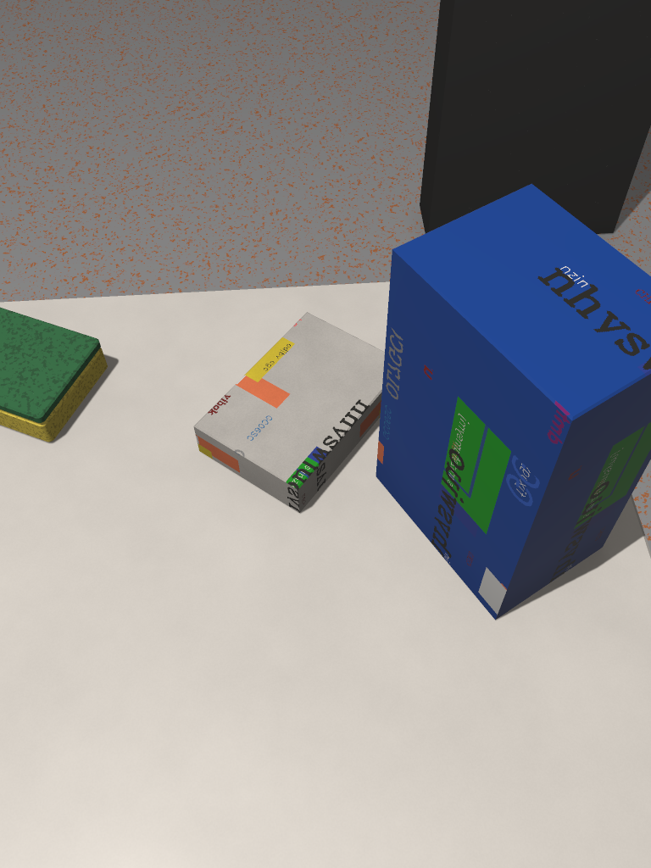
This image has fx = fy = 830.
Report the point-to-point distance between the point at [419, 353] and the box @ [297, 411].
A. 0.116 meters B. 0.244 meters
A.

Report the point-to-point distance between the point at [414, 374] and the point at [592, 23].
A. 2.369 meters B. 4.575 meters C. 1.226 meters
C.

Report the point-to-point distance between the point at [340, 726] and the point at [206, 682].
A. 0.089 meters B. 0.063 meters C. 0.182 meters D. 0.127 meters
B.

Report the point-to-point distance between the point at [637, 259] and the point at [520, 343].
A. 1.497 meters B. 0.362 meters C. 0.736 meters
A.

